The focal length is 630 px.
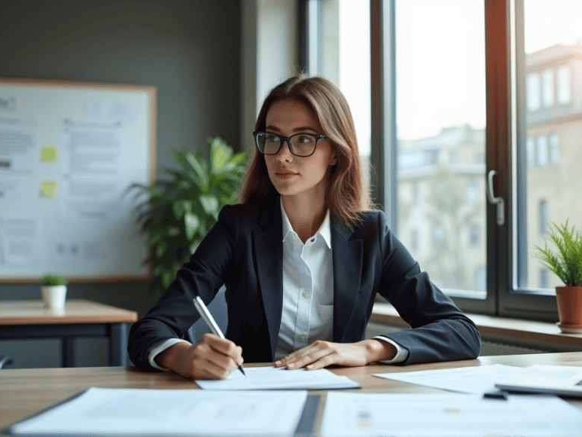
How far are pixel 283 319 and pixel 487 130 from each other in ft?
4.39

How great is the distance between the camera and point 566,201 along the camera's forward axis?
232 cm

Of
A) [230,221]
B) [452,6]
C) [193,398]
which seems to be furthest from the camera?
[452,6]

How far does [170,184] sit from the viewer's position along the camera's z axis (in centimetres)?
420

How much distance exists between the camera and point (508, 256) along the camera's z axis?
243cm

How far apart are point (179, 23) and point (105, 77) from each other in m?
0.66

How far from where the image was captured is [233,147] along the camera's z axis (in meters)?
4.56

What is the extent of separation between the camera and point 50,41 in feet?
13.8

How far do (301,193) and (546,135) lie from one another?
112 centimetres

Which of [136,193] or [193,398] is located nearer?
[193,398]

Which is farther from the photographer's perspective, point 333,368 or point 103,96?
point 103,96

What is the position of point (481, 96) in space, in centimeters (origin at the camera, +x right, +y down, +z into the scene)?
(80, -51, 268)

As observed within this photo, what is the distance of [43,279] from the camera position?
308cm

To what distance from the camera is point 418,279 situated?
5.37 ft

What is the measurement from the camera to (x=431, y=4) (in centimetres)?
315

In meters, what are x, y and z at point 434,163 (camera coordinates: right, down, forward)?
(0.71, -0.27, 3.16)

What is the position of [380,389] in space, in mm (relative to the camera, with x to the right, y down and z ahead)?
(143, 272, 1013)

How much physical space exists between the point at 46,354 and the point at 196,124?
1.85m

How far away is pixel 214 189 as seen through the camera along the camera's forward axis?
409cm

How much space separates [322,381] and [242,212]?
30.2 inches

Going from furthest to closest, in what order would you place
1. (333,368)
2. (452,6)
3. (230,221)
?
(452,6) > (230,221) > (333,368)

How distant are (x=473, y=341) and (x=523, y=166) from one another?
123 cm

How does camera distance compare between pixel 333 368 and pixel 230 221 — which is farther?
pixel 230 221
